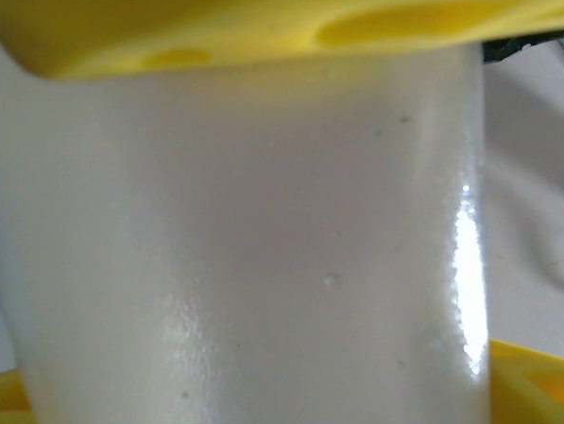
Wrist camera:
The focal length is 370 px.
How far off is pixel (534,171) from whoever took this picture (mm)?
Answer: 268 mm
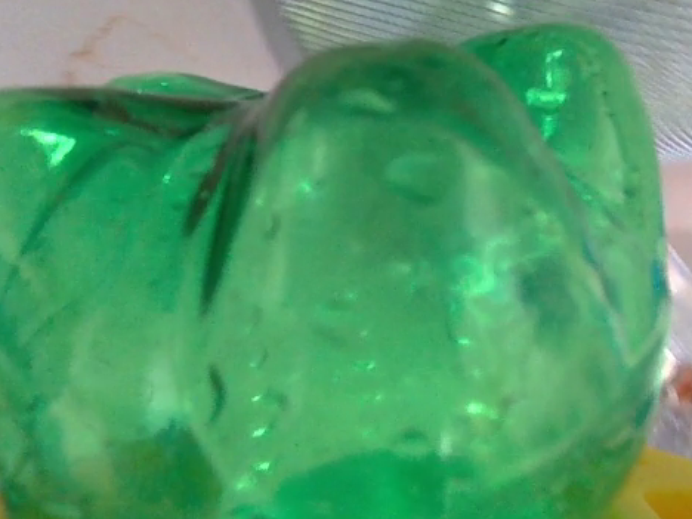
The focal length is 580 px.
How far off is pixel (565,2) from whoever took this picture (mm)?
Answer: 161 mm
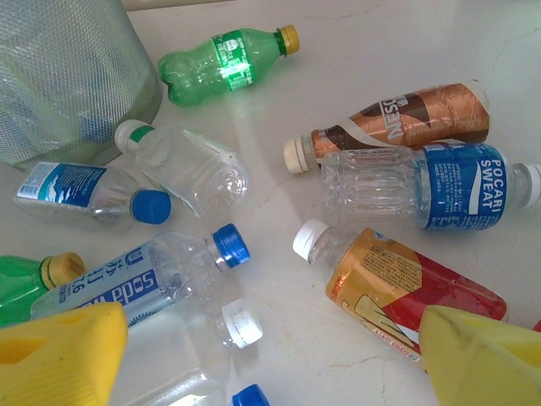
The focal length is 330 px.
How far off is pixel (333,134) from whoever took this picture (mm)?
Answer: 287 mm
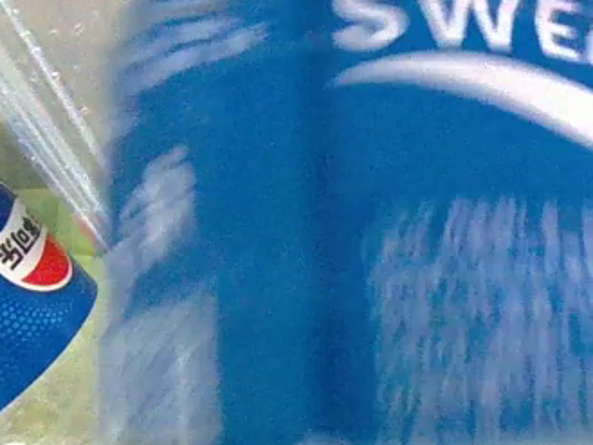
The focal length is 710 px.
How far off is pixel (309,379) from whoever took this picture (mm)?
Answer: 63 mm
